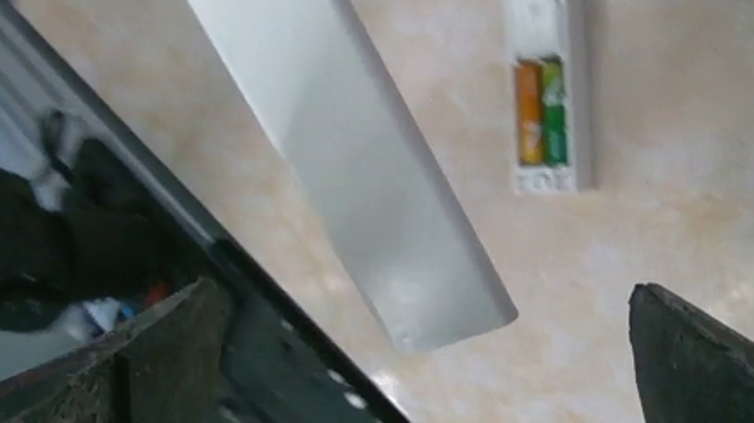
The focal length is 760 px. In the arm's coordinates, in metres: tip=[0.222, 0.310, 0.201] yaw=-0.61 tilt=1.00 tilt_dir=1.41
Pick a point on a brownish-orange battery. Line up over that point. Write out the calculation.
Brownish-orange battery: at (528, 70)
Going straight down, the gripper lands at: (430, 295)
Error right in the picture: about -0.063 m, after correcting for the viewing angle (in raw pixels, the point is right of the landing spot)
Error up in the picture: about 0.073 m
Picture right, in the arm's axes = (cos(yaw), sin(yaw)) = (cos(-0.61), sin(-0.61)) = (0.820, -0.573)
Picture up, in the arm's axes = (-sin(yaw), cos(yaw)) = (0.573, 0.820)
Move = error right * picture right + error up * picture up = -0.063 * (0.820, -0.573) + 0.073 * (0.573, 0.820) = (-0.010, 0.096) m
Target = tip + move = (0.222, 0.310) + (-0.010, 0.096) = (0.212, 0.406) m
Distance to move = sqrt((-0.010)^2 + 0.096^2) = 0.097 m
Lined up before the move (within 0.02 m)? 0.097 >= 0.02, so no
